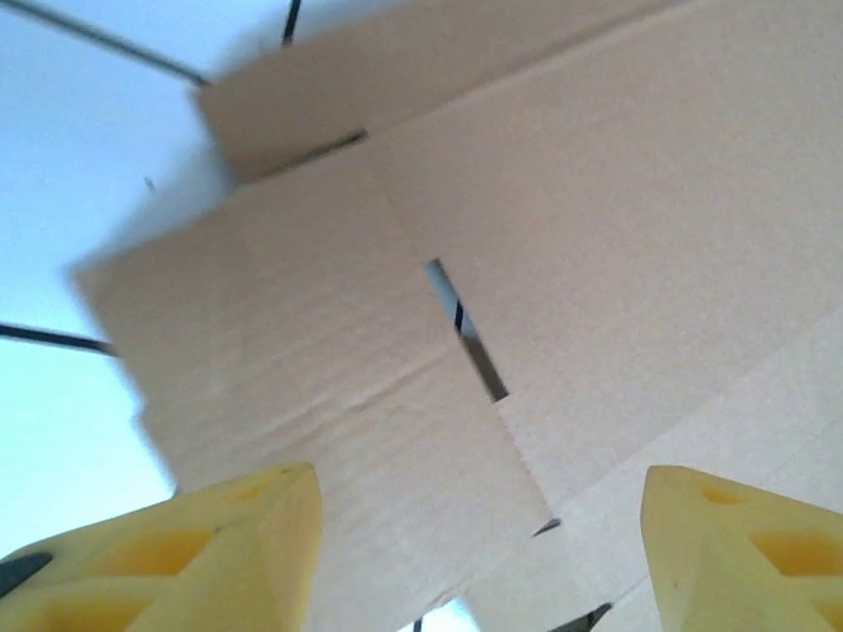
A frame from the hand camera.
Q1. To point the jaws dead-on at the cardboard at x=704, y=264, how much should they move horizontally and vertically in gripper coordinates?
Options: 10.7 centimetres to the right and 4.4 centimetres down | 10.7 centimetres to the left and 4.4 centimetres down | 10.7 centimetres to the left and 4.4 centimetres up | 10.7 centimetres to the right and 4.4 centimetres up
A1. 10.7 centimetres to the right and 4.4 centimetres down

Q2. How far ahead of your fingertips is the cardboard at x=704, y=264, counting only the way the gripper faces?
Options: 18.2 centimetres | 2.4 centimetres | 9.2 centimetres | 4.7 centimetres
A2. 18.2 centimetres

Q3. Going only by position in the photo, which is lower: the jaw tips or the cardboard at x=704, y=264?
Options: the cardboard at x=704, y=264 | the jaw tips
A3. the jaw tips

